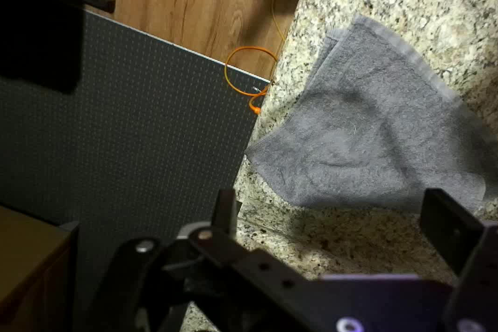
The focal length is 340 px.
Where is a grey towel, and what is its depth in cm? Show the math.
Pixel: (380, 138)
Endpoints: (322, 206), (447, 87)
Size in the image = √((447 - 322)² + (206 - 87)²) = 173 px
Real size ≈ 27.1 cm
Depth = focal length × real size / size in the image = 340 × 27.1 / 173 = 53.3 cm
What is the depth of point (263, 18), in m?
1.316
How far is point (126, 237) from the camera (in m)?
1.942
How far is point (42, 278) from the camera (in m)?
1.789
